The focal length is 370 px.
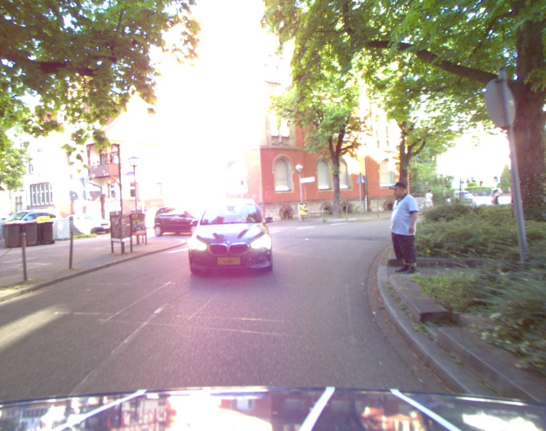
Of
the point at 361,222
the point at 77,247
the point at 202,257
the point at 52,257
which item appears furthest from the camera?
the point at 361,222

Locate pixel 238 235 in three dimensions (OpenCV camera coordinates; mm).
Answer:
(-786, 420, 7765)

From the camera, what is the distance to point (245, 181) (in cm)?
2662

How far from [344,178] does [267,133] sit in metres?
8.78

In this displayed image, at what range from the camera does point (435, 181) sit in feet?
138

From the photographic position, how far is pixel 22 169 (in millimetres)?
24903

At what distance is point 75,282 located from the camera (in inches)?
308

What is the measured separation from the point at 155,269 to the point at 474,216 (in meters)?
10.1

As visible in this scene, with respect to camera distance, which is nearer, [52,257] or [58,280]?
[58,280]

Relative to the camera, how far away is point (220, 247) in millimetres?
7330

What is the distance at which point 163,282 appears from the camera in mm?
7631

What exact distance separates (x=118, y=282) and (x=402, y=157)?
2602cm

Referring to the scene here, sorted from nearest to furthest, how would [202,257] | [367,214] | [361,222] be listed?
1. [202,257]
2. [361,222]
3. [367,214]

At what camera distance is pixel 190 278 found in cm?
780

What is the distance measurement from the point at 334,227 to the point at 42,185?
36085mm

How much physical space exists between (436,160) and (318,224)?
39183mm

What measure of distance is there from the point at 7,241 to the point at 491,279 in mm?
15858

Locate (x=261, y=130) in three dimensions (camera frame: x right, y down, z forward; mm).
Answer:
(-1017, -5937, 25754)

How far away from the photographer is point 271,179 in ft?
86.7

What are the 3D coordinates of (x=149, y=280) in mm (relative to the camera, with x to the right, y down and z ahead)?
(-2796, 1454, 7841)

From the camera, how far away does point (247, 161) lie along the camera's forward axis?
85.9 feet

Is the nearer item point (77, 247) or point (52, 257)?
point (52, 257)

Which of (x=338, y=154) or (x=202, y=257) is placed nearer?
(x=202, y=257)
